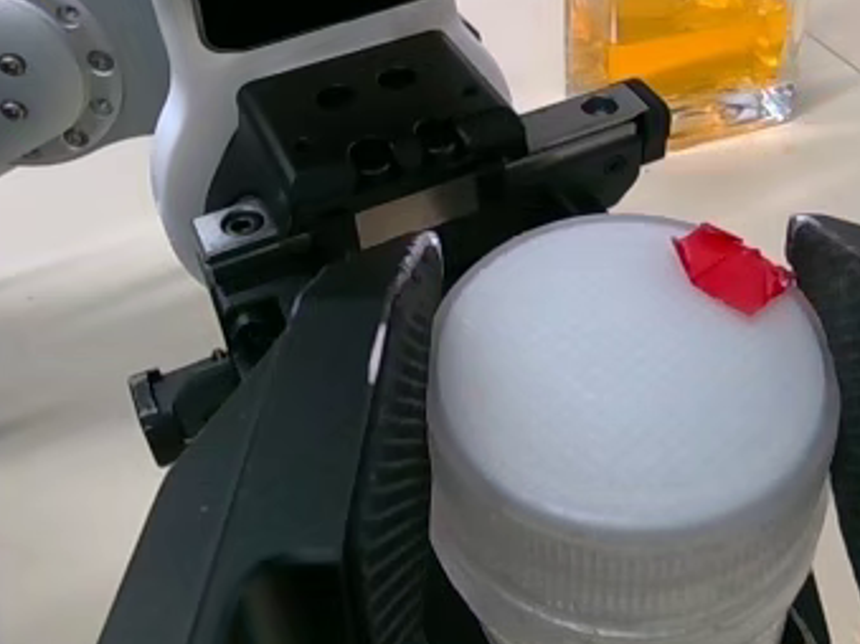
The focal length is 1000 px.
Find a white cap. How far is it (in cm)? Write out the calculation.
Position in the image: (632, 434)
Edge pixels: (432, 450), (830, 450)
Size in pixels = 830 - 432 = 398 px
Physical size: about 3.3 cm
Distance from the camera = focal length * physical size / size in pixels = 1000 * 3.3 / 398 = 8.3 cm
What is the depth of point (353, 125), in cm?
14.2
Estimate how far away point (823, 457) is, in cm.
8.3
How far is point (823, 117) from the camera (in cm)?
44.3
